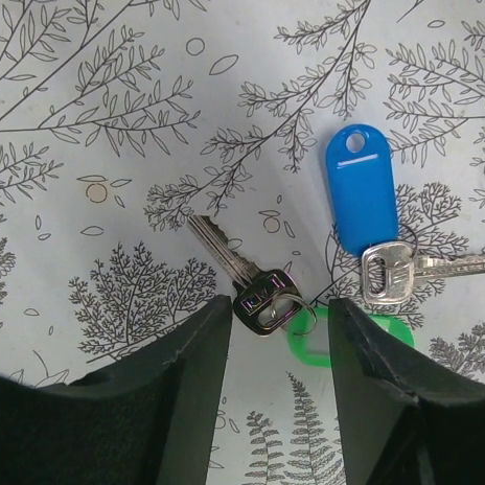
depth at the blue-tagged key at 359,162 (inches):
5.4
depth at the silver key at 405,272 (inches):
6.0
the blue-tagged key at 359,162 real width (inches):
0.8
